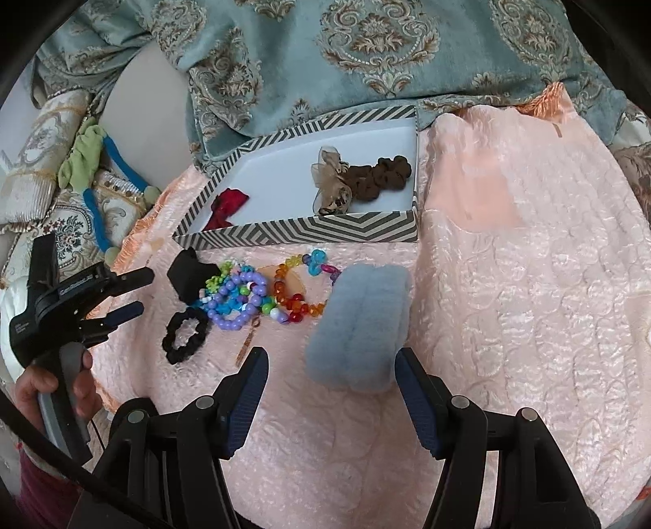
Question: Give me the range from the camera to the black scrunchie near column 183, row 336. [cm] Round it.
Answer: 24 centimeters

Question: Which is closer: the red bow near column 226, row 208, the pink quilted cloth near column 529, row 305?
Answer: The pink quilted cloth

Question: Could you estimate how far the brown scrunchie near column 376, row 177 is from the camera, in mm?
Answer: 226 millimeters

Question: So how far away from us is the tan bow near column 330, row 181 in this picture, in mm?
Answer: 226 millimeters

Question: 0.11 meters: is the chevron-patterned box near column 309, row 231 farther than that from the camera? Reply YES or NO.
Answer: YES

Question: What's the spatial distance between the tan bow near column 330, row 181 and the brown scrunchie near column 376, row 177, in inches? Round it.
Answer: 2 inches

